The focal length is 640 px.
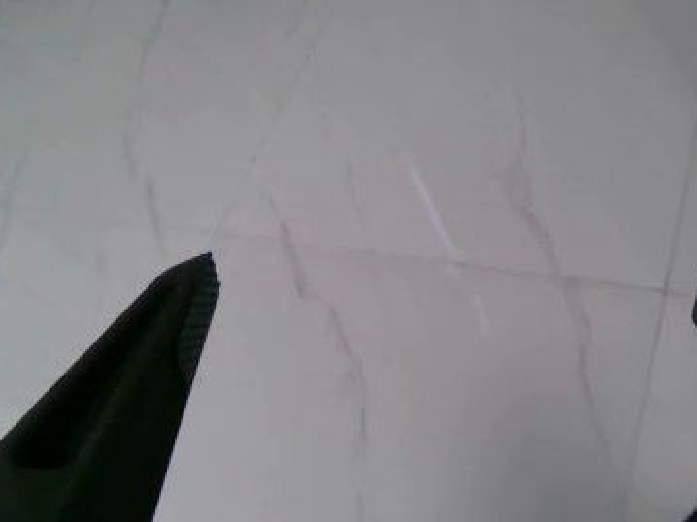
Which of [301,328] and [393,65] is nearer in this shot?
[301,328]

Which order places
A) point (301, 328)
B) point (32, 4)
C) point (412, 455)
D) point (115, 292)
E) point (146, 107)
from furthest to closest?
point (32, 4) > point (146, 107) > point (115, 292) > point (301, 328) > point (412, 455)

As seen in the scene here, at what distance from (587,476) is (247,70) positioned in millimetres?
1080

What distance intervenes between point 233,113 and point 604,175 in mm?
773

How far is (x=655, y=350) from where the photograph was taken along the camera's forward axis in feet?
2.585

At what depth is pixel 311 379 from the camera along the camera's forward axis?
0.969 m

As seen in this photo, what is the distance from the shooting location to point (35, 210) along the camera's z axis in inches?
56.94

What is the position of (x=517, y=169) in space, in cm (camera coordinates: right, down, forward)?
(27.7, -14.8, 101.6)

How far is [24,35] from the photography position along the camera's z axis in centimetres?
187.1

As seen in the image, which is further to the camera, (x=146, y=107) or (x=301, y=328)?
(x=146, y=107)

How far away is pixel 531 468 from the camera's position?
2.552ft

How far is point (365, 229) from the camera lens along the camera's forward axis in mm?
1072

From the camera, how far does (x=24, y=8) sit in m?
1.949

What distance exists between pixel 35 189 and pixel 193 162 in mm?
412

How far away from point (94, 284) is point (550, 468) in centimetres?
91.1

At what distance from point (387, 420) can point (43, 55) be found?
1.456 metres

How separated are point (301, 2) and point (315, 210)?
0.591 meters

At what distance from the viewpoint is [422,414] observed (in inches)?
34.27

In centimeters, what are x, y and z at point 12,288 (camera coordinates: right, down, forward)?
(-67.7, 5.8, 134.4)

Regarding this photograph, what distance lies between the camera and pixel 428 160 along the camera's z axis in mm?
1098

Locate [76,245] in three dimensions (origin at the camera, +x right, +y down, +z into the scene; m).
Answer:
(-0.545, -0.029, 1.334)

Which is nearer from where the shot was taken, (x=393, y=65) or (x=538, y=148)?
(x=538, y=148)

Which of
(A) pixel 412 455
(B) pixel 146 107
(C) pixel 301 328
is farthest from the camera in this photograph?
(B) pixel 146 107
